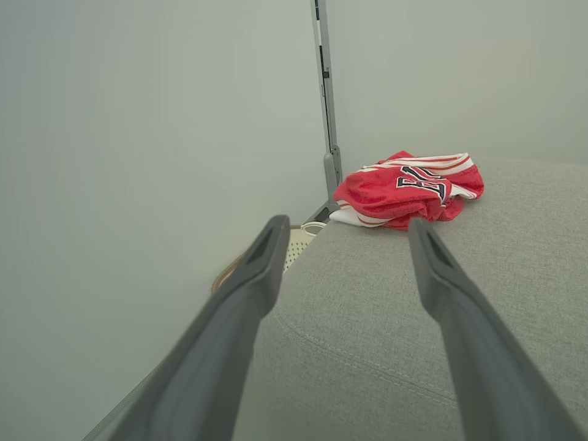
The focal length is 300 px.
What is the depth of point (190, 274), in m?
0.580
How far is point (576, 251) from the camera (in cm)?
30.8
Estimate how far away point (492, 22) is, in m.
0.752
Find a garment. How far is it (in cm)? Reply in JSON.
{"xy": [406, 187], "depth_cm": 35.2}
